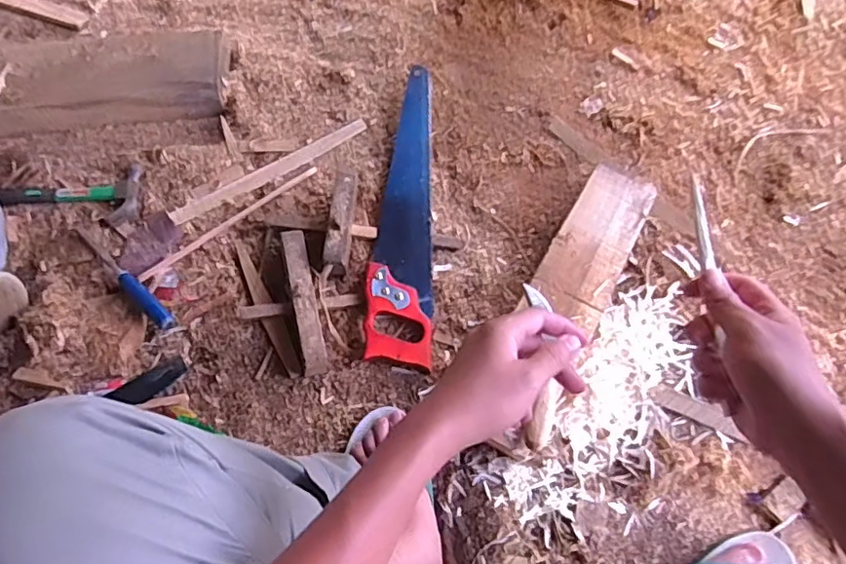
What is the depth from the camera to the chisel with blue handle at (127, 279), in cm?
83.3
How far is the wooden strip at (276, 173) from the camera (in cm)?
88.4
